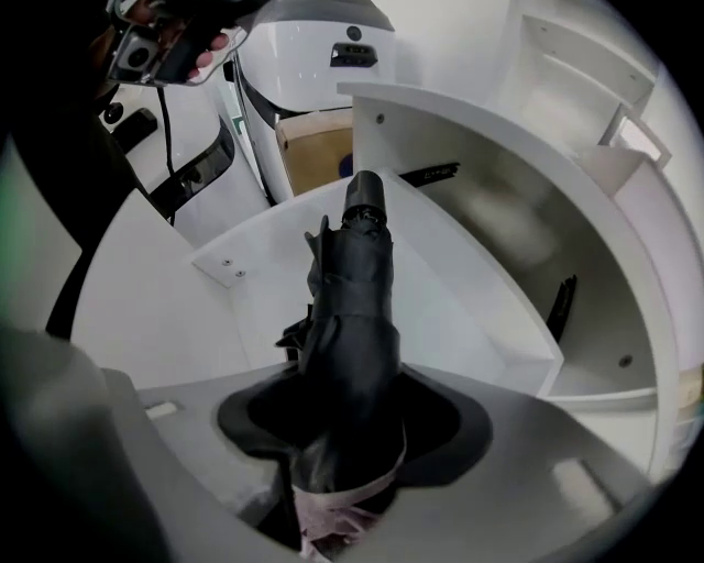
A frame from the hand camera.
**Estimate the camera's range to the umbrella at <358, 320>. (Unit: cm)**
Approximately 9 cm.

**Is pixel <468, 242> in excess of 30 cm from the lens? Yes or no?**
No.

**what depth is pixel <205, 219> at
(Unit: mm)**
Approximately 445 mm.

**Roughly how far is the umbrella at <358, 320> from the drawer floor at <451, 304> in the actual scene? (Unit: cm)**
Approximately 19 cm.

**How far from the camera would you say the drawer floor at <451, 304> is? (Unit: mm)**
Approximately 220 mm.

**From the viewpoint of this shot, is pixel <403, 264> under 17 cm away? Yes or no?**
No.

